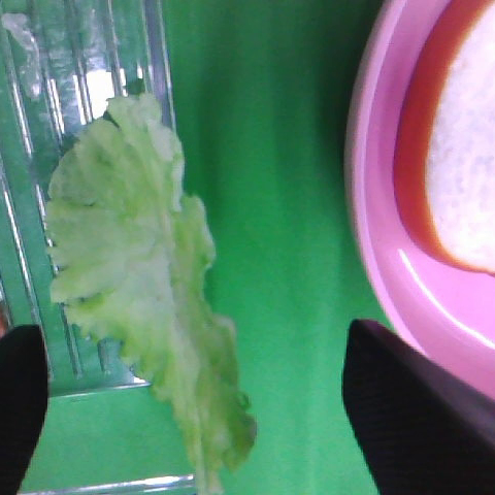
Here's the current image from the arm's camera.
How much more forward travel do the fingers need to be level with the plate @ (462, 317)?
The forward distance from the fingertips along the gripper's axis to the plate is 6.0 cm.
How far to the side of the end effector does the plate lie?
The lateral shift required before the jaws line up with the plate is 9.9 cm to the right.
